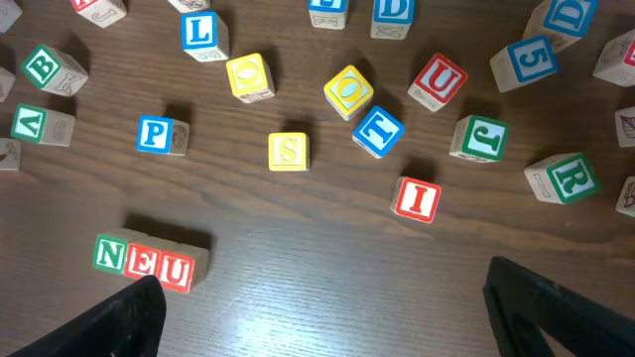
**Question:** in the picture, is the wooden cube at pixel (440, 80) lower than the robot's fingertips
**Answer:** no

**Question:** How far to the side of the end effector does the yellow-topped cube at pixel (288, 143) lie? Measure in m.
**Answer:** left: 0.02

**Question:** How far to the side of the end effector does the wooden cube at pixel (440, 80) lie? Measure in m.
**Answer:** right: 0.09

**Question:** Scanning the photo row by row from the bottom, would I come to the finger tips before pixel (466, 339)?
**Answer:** no

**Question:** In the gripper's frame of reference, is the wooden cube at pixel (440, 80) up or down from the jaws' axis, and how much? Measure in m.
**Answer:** up: 0.04

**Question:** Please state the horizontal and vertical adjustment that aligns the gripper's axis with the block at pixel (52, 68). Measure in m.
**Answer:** left: 0.23; up: 0.04

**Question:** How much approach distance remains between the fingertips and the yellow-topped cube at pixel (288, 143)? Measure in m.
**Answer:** 0.17

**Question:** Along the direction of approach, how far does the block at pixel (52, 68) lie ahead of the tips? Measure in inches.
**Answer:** 9

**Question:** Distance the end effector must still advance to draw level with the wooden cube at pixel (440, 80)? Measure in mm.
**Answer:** 182

